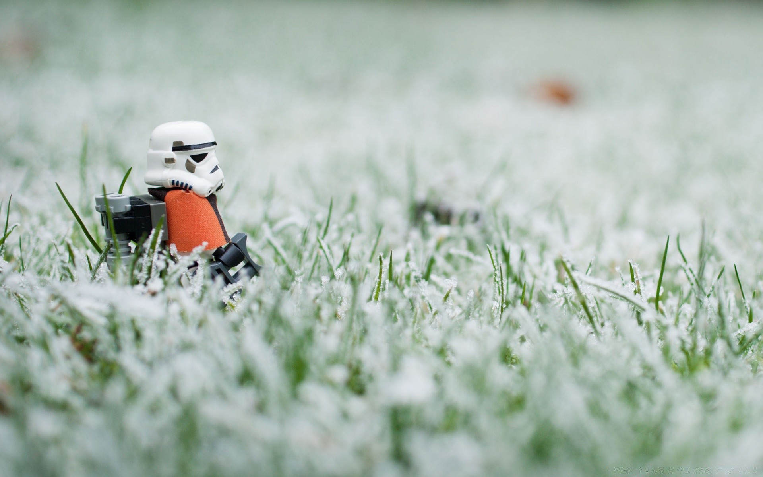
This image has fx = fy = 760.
The real width of the lego stormtrooper minifigure is roughly 1 in.
From the lens, the gray lego cylinder is about 5 in away.
